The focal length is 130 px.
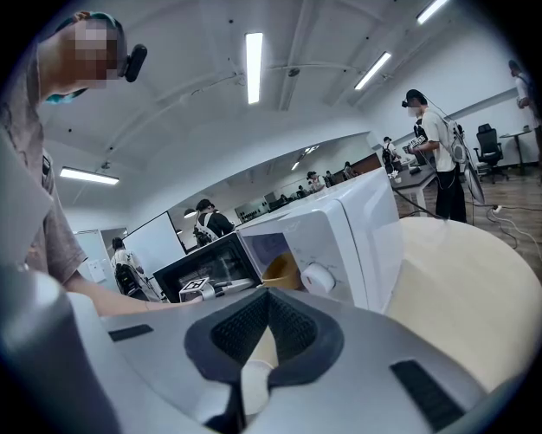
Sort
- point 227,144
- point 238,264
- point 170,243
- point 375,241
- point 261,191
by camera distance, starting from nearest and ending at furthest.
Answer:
point 375,241 → point 238,264 → point 170,243 → point 227,144 → point 261,191

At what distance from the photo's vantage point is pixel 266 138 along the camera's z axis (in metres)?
2.927

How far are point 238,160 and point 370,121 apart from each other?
14.329 ft

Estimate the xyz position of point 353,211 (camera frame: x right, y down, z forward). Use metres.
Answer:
(0.086, -0.006, 0.123)

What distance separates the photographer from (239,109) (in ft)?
8.456

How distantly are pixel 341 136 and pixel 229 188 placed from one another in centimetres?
365.0

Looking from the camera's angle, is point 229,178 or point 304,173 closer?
point 229,178

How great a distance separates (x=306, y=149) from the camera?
10.317ft

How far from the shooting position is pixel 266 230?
0.918 feet

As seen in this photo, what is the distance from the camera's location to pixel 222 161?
9.314 ft

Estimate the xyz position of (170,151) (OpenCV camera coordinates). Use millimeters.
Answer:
(-2519, -1670, 2614)

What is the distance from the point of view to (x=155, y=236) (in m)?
1.733

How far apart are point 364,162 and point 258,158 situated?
3.441 m

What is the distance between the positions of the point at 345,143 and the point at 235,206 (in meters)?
4.227

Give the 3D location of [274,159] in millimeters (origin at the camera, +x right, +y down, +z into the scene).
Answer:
(95, -1398, 3056)

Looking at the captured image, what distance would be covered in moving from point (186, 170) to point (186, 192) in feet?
1.801

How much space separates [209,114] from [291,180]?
2.912 m

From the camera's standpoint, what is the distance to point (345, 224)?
0.372 feet

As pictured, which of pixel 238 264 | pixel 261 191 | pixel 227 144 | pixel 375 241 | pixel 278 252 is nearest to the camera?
pixel 375 241

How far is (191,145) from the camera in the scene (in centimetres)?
269.1

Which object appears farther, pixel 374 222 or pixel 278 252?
pixel 278 252

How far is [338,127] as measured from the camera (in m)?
3.127
